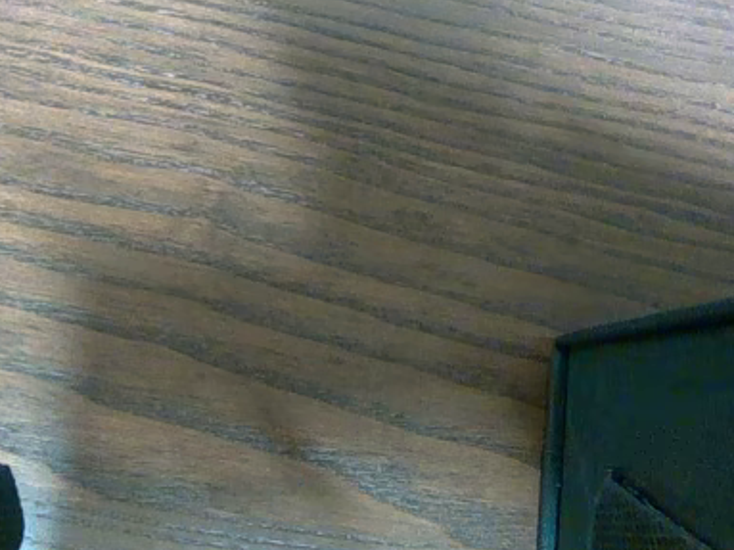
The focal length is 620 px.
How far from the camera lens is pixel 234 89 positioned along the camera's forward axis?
6.33 inches

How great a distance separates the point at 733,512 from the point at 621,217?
0.092 m

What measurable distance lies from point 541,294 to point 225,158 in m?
0.089

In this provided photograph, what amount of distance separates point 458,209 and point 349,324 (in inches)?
1.66

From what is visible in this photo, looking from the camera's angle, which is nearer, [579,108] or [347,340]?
[347,340]

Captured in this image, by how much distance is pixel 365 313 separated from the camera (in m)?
0.156

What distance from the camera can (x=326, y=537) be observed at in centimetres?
14.4

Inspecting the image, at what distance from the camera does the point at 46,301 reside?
14.1cm

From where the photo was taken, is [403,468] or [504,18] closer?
[403,468]

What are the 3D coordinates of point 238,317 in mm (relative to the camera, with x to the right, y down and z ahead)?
(-32, 10, 150)

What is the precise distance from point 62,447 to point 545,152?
0.472ft

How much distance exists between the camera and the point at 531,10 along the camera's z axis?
0.599 feet

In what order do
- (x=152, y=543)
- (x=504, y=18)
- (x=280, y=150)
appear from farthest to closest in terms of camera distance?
1. (x=504, y=18)
2. (x=280, y=150)
3. (x=152, y=543)

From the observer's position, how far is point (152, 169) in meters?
0.152

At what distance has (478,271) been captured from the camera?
16.4 centimetres

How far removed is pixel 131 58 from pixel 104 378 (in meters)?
0.082

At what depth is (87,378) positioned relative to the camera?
0.140 metres

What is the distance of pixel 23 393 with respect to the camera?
136 mm

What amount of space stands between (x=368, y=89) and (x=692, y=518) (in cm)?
12.6

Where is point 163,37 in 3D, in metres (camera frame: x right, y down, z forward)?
(-0.054, -0.063, 0.160)

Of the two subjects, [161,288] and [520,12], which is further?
[520,12]

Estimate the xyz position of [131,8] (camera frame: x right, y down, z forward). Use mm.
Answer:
(-63, -71, 159)

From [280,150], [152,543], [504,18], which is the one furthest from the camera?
[504,18]
